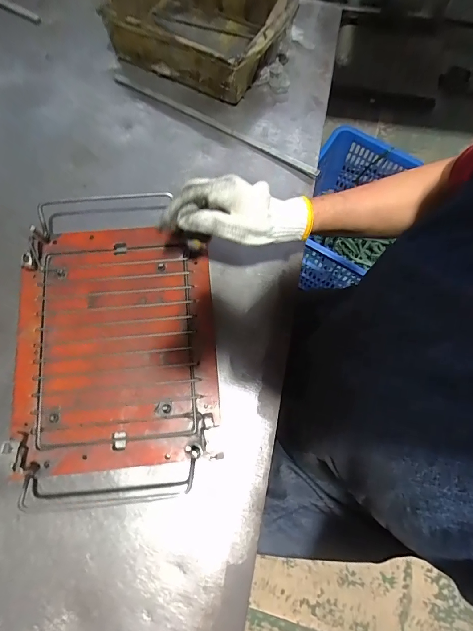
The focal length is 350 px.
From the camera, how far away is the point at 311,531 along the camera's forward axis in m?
0.495

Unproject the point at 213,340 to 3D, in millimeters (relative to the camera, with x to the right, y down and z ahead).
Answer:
(-30, 32, 444)

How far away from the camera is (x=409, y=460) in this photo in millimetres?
237

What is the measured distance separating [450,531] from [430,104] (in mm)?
1561

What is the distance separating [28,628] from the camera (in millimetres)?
366

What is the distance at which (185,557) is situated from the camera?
0.388 meters

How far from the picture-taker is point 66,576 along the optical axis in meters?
0.381

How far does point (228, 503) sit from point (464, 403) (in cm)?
29.5

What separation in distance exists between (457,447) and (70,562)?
40.6cm

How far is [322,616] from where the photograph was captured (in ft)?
3.155

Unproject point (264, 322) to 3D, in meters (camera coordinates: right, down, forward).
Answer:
(0.037, 0.010, 0.461)

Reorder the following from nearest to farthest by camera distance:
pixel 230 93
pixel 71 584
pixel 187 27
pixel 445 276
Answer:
1. pixel 445 276
2. pixel 71 584
3. pixel 230 93
4. pixel 187 27

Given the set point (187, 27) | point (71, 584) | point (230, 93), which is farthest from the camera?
point (187, 27)

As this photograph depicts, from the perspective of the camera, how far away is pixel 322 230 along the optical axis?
15.55 inches

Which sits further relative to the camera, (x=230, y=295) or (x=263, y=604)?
(x=263, y=604)

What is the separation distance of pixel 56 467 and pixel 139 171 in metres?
0.402

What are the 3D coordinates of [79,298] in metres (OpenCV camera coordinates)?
(-0.200, -0.021, 0.447)

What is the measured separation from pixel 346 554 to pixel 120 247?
529mm

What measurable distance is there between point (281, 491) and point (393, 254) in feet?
1.231

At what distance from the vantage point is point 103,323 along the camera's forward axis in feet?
1.432

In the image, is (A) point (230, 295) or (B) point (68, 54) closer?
(A) point (230, 295)

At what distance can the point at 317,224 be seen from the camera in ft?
1.268
